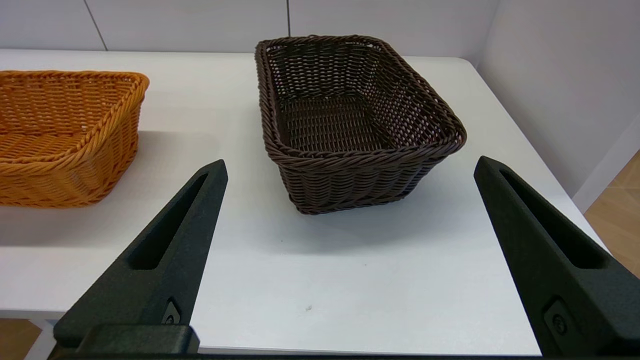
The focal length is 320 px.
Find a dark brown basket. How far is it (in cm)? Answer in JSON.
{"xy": [363, 128], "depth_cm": 50.1}
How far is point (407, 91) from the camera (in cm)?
43.7
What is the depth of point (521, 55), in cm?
59.3
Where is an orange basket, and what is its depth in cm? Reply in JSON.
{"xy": [70, 111], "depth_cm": 47.2}
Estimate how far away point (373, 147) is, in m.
0.470
